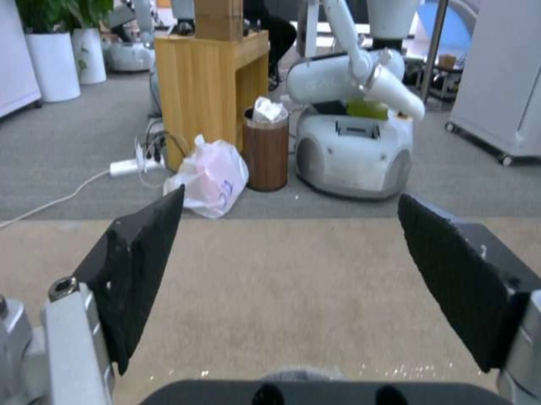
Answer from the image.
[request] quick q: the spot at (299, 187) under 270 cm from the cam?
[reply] Yes.
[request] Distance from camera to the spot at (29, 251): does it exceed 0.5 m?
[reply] Yes.
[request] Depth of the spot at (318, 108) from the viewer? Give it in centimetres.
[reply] 141.9 cm.
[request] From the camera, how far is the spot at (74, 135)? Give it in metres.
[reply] 1.860 m.
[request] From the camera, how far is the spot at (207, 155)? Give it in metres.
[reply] 1.168 m.
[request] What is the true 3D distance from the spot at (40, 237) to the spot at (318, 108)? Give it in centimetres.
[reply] 125.4 cm.
